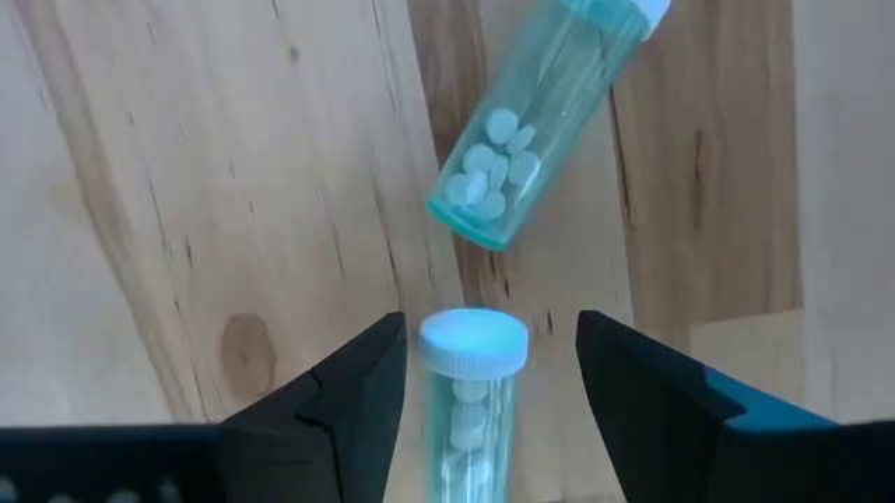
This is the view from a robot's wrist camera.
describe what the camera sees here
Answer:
Two translucent teal tubes with white caps and white tablets inside are on a light wood surface, with one of them between the dark gripper fingers.
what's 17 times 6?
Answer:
102
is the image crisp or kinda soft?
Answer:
a bit soft and blurry
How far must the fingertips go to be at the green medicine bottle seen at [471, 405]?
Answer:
It's 2.3 centimeters.
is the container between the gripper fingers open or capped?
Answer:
It's capped.
